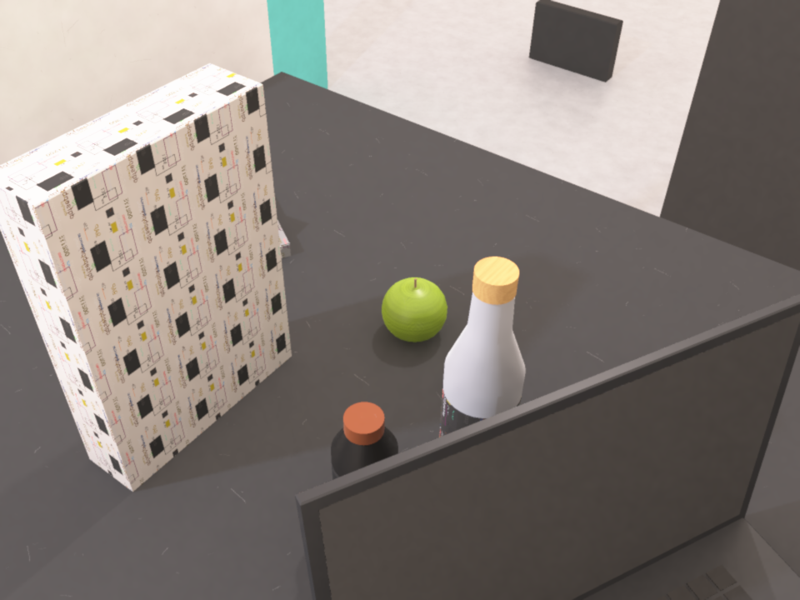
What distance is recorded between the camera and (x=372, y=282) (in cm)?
88.8

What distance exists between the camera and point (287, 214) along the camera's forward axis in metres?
0.979

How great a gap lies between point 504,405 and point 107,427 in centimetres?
30.6

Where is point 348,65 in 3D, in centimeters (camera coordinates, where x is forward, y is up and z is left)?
(333.2, 95.8, 20.9)

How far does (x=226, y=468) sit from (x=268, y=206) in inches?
8.98

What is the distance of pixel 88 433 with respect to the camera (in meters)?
0.669

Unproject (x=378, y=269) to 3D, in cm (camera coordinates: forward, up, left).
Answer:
(90.5, 3.4, 2.4)

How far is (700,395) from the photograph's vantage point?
52.9cm

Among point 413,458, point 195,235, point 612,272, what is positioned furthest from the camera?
point 612,272

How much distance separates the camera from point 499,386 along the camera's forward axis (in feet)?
1.910

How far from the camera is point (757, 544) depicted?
0.641 m

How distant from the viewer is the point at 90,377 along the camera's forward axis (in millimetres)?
593

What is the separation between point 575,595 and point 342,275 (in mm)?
431

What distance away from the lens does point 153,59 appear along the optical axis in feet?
3.567

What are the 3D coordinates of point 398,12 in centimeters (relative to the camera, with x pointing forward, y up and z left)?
(374.0, 131.9, 0.6)

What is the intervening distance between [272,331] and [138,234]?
0.695ft

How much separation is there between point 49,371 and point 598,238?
60.9 centimetres

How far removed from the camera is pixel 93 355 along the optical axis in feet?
1.904

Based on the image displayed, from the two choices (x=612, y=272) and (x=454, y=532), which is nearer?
(x=454, y=532)

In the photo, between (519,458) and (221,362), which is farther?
(221,362)

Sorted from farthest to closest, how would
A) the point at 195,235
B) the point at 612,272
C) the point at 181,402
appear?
the point at 612,272 > the point at 181,402 > the point at 195,235

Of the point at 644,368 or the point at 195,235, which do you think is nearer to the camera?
the point at 644,368

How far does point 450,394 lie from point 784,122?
5.302ft
